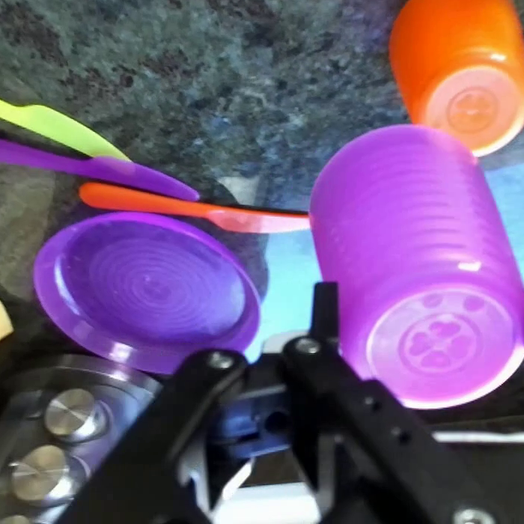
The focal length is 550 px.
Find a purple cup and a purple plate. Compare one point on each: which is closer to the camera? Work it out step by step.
Purple cup: at (413, 249), depth ~ 14.8 cm
Purple plate: at (147, 293), depth ~ 47.2 cm
Comparison: 14.8 < 47.2
Closer: purple cup
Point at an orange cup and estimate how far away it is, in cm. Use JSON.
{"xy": [457, 42], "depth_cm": 25.7}
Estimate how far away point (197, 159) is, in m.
0.386
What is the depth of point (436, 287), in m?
0.143
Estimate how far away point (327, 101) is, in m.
0.353
